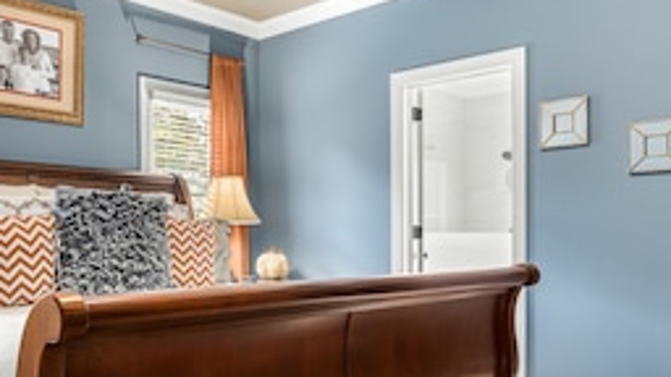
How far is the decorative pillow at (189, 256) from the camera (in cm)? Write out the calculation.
Opposite edges: (191, 216), (191, 288)
True span: about 35.8 cm
Span in the image = 288 - 216 = 72 px
Focal length: about 700 px
Distance from the camera = focal length * true span / span in the image = 700 * 35.8 / 72 = 348.1 cm
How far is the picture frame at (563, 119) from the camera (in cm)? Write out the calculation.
Opposite edges: (564, 97), (563, 149)
True span: about 27.2 cm
Span in the image = sqrt((564 - 563)^2 + (149 - 97)^2) = 52 px
Distance from the camera = focal length * true span / span in the image = 700 * 27.2 / 52 = 366.2 cm
